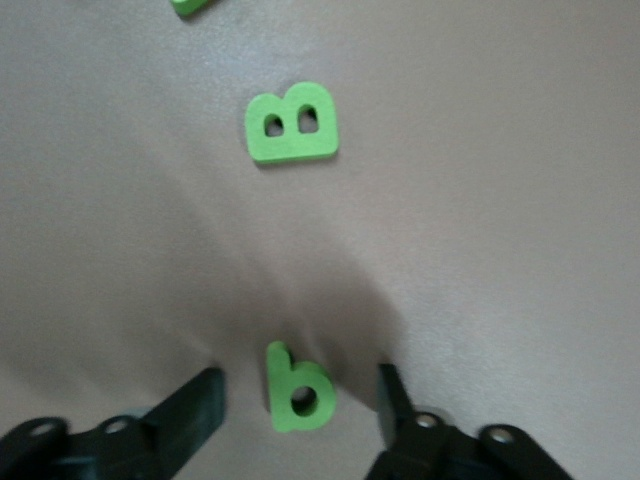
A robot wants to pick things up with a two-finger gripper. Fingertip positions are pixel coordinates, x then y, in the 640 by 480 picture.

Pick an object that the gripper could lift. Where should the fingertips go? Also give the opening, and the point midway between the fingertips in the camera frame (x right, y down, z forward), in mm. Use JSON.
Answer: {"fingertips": [[240, 390], [360, 374]], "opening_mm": 46, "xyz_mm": [-8, 52, 147]}

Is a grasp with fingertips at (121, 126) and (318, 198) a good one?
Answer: No

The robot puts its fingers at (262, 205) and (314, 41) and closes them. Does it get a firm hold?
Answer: Yes

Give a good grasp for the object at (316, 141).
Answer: [[216, 142], [363, 113]]

